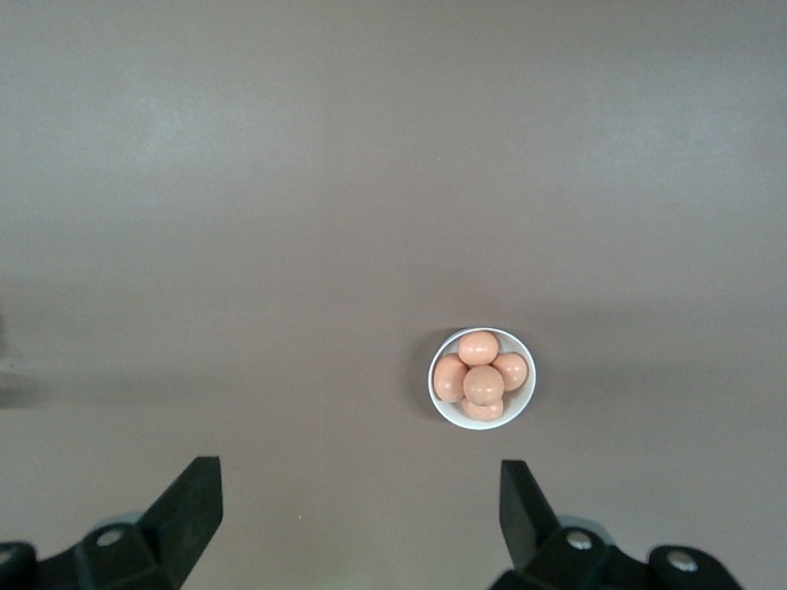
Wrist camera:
[request] If someone wants to set a spoon beside the egg at column 476, row 344 on the same side as the gripper, which side, right or left, in the camera's view should they use?
Options: left | right
[reply] left
[request] If the bowl at column 514, row 400 were dragged vertically to the bottom of the photo, would the bottom-right quarter contain it?
Options: yes | no
[reply] yes
[request] From the camera's view, to sweep the egg at column 476, row 344 away from the gripper, do you sweep to the right?
Options: yes | no
[reply] yes
